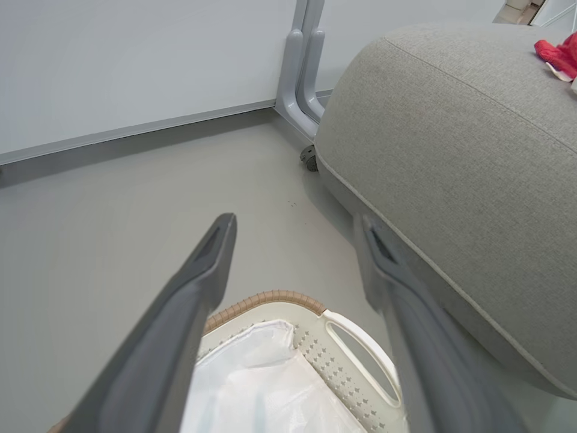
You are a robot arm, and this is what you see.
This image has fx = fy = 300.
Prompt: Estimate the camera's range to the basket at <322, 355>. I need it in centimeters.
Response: Approx. 33.6 cm.

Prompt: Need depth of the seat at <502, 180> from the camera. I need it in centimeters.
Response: Approx. 32.1 cm.

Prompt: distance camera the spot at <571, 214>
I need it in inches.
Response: Approx. 11.4 in.

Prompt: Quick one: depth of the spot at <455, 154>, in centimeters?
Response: Approx. 34.8 cm.

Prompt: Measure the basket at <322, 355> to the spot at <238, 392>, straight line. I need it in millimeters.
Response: Approx. 103 mm.

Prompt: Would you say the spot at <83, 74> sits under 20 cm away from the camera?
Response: No.

